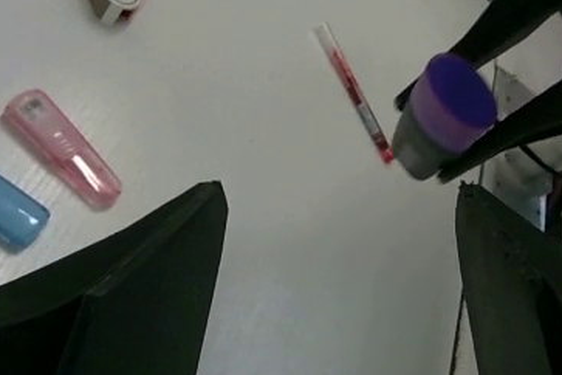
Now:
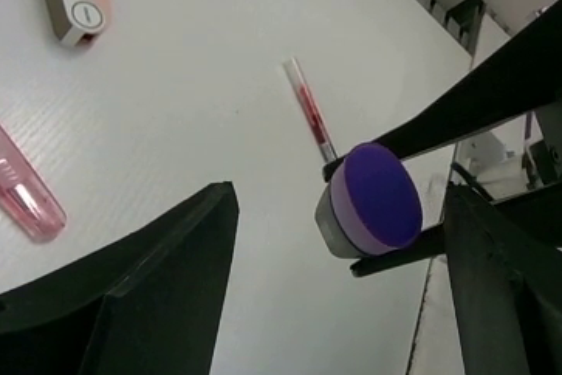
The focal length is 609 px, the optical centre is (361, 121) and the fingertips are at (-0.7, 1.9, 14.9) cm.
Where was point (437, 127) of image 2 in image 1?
[490, 34]
